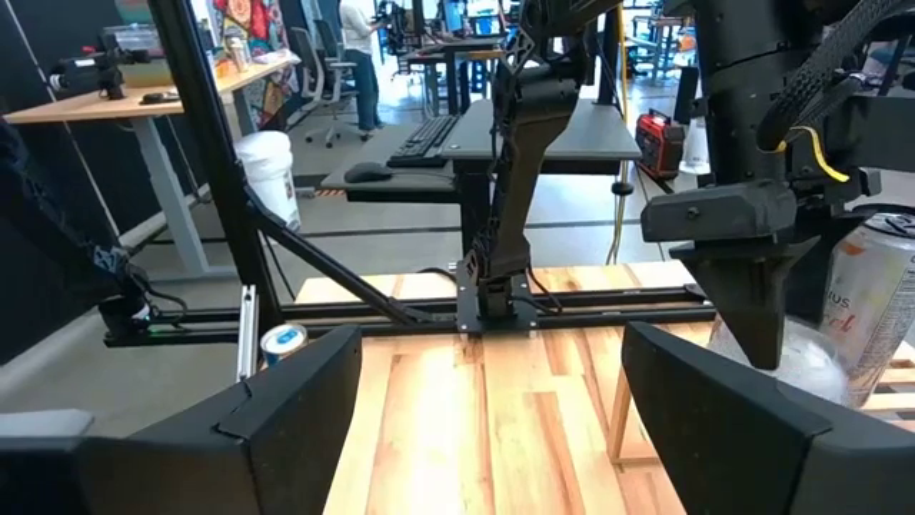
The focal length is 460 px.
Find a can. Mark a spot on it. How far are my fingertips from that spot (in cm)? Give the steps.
Where the fingertips would meet: pixel (498, 338), depth ≈ 10.9 cm
Can: pixel (283, 338), depth ≈ 54.9 cm
Ahead = object depth - fingertip depth = 54.9 - 10.9 = 44.0 cm
Right of the fingertips ≈ -21.3 cm
Down from the fingertips ≈ 7.5 cm
Straight-line distance = √(ahead² + right² + down²) = √(44.0² + (-21.3)² + 7.5²) = 49.5 cm
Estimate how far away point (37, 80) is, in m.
2.211
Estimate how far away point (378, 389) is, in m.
0.643
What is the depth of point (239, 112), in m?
3.208
